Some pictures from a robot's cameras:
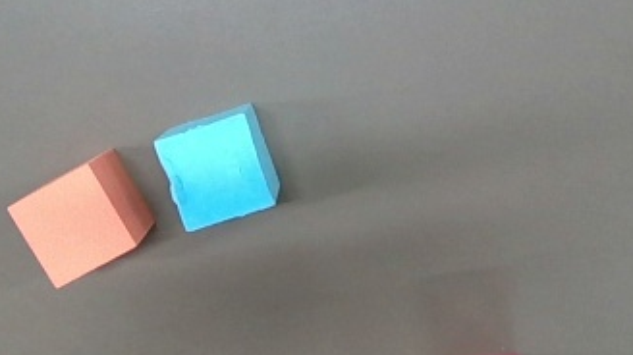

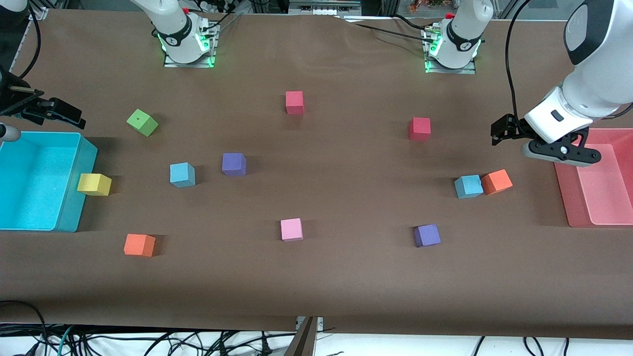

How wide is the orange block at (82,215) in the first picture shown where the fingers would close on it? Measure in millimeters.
80 mm.
